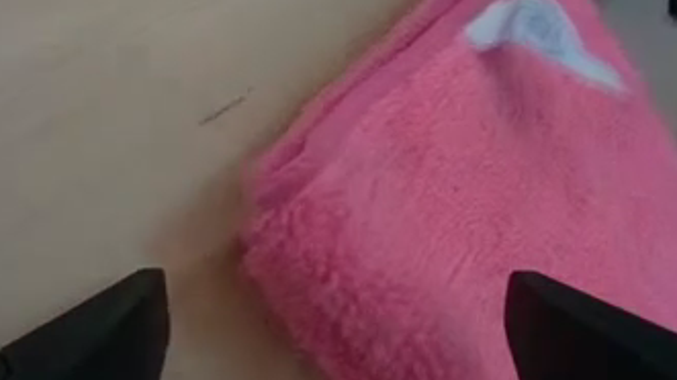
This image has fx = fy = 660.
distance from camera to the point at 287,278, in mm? 118 millimetres.
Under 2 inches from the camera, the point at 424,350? No.
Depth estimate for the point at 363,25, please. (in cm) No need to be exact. 16 centimetres.
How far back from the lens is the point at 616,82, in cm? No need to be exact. 20 centimetres.
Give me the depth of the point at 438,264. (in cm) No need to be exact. 14 centimetres.
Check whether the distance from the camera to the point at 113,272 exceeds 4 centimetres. Yes.
